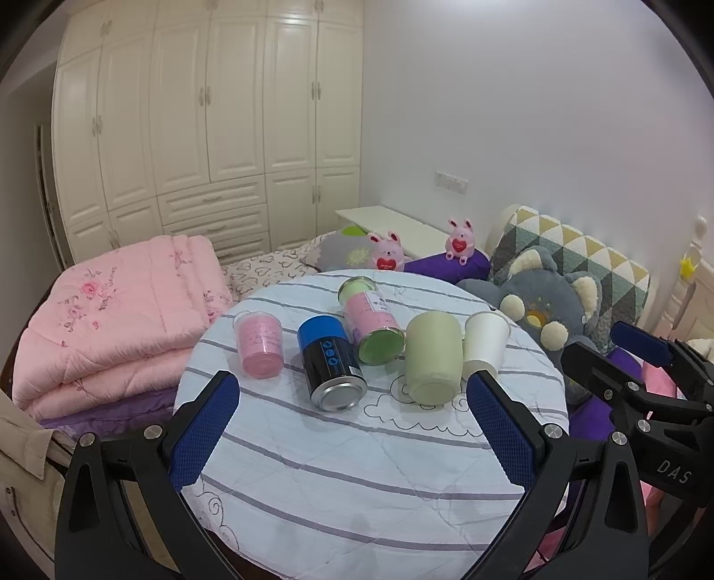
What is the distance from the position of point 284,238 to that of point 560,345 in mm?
1932

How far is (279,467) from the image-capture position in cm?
23.4

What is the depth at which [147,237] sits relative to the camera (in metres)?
1.495

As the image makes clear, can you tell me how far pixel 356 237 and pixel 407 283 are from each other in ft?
2.980

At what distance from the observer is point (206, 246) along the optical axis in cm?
128.1

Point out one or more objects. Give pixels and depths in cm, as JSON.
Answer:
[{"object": "folded pink quilt", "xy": [116, 317], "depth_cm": 63.5}]

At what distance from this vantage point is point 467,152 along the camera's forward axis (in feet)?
4.019

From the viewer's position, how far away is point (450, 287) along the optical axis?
548mm

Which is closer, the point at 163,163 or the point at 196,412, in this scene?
the point at 196,412

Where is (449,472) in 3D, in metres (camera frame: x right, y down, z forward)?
(0.102, 0.185, 0.229)

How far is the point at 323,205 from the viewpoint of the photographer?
2.121 metres

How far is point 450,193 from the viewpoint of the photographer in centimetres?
141.3

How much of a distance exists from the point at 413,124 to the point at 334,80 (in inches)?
29.77

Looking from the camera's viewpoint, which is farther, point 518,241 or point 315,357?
point 518,241

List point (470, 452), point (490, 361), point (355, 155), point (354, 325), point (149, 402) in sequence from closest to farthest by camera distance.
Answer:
1. point (470, 452)
2. point (490, 361)
3. point (354, 325)
4. point (149, 402)
5. point (355, 155)

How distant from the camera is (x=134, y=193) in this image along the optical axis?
1.315m

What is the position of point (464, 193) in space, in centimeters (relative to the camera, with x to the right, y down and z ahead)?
(61.3, -54.4, 133.4)

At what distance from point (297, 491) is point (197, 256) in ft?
3.979
